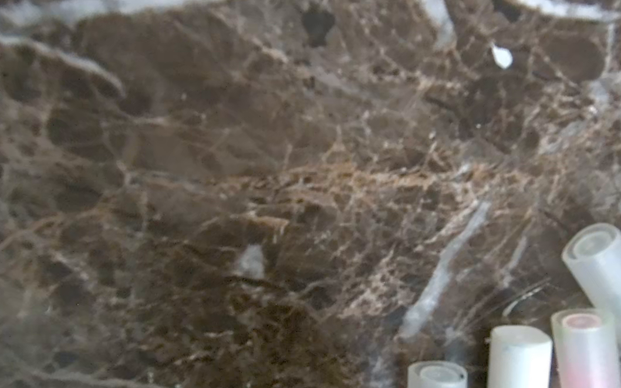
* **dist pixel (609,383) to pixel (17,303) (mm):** 147
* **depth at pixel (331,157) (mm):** 100
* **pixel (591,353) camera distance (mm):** 93
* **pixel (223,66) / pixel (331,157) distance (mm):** 31
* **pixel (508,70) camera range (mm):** 105
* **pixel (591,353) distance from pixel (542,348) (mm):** 15
